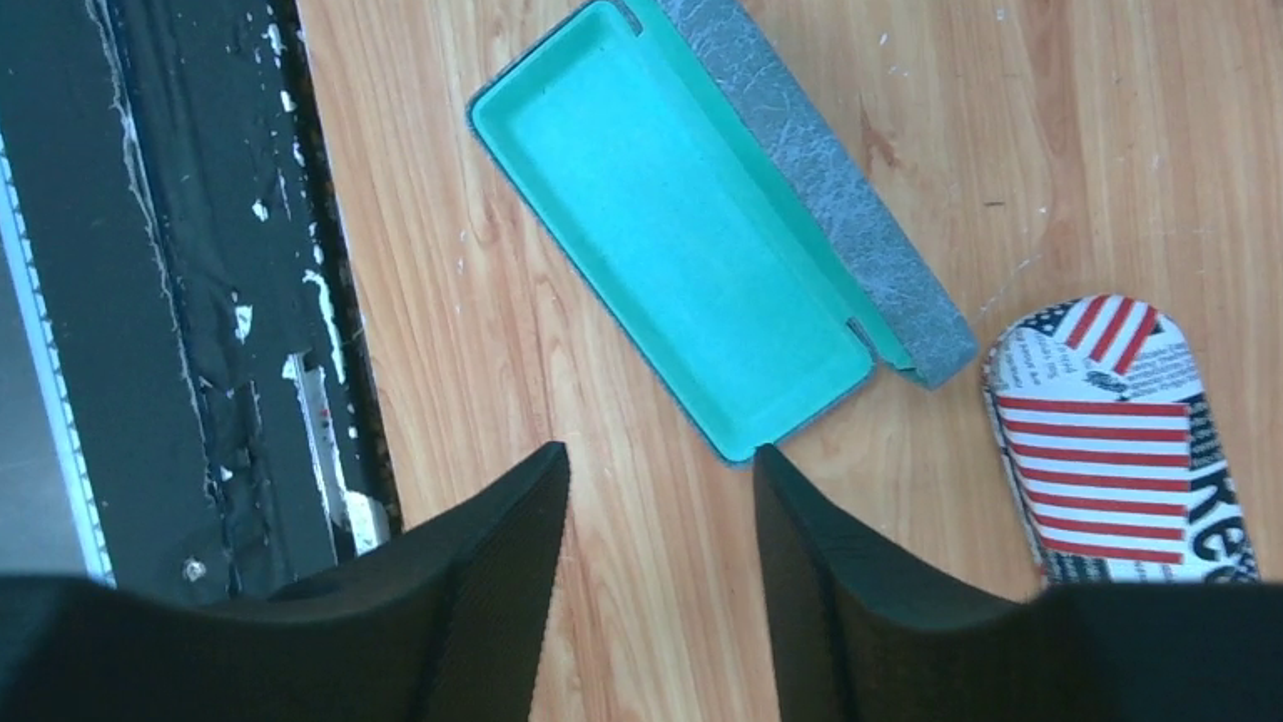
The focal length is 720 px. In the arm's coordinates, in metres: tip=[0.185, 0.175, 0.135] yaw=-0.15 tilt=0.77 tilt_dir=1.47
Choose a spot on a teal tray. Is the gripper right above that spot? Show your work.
Teal tray: pixel (632, 159)
Spot straight below the gripper: (685, 386)
Gap right in the image ~ -0.020 m
Gap up in the image ~ 0.083 m
Image right, in the arm's axes = (cos(yaw), sin(yaw)) = (cos(-0.15), sin(-0.15)) = (0.989, -0.149)
Image up, in the arm's axes = (-sin(yaw), cos(yaw)) = (0.149, 0.989)
Move = gap right * image right + gap up * image up = -0.020 * (0.989, -0.149) + 0.083 * (0.149, 0.989) = (-0.007, 0.085) m
Target = tip + move = (0.185, 0.175) + (-0.007, 0.085) = (0.178, 0.260) m
Length of the move = sqrt((-0.007)**2 + 0.085**2) = 0.085 m
Lined up (within 0.02 m)? 0.085 >= 0.02, so no
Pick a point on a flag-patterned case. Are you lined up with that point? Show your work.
Flag-patterned case: pixel (1093, 393)
Spot straight below the gripper: (685, 386)
Gap right in the image ~ 0.131 m
Gap up in the image ~ 0.004 m
Image right, in the arm's axes = (cos(yaw), sin(yaw)) = (cos(-0.15), sin(-0.15)) = (0.989, -0.149)
Image up, in the arm's axes = (-sin(yaw), cos(yaw)) = (0.149, 0.989)
Move = gap right * image right + gap up * image up = 0.131 * (0.989, -0.149) + 0.004 * (0.149, 0.989) = (0.130, -0.016) m
Target = tip + move = (0.185, 0.175) + (0.130, -0.016) = (0.315, 0.159) m
Length of the move = sqrt(0.130**2 + (-0.016)**2) = 0.131 m
Lined up (within 0.02 m)? 0.131 >= 0.02, so no
